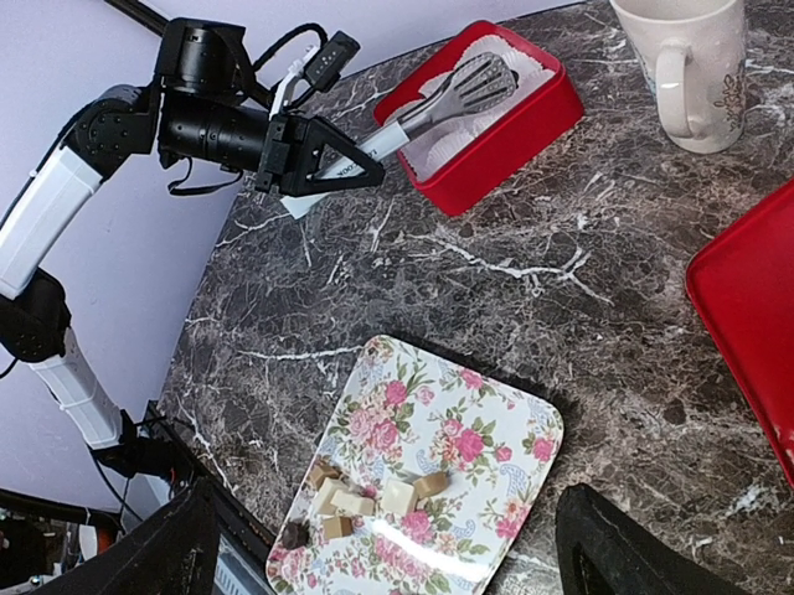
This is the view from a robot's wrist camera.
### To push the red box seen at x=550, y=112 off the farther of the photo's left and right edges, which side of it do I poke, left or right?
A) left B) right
B)

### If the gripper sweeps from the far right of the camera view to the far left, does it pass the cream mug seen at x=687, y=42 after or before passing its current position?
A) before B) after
A)

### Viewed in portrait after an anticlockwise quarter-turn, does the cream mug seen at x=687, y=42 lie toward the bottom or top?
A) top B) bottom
A)

